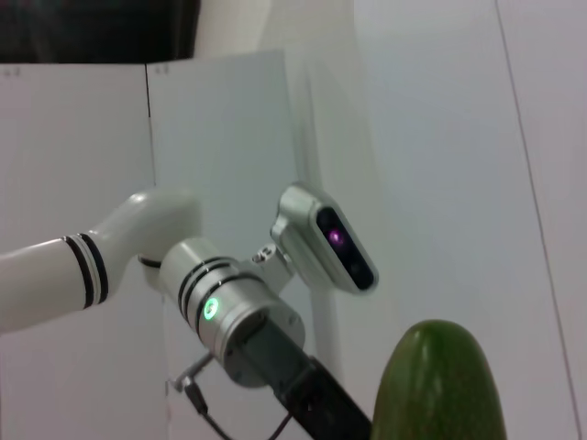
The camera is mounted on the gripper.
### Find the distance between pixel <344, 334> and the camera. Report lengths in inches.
42.0 in

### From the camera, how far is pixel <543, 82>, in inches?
21.1 in

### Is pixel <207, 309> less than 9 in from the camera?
no

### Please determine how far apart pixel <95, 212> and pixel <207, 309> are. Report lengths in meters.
0.974 m

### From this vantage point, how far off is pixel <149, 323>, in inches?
50.0 in

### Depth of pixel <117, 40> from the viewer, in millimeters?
3155 mm

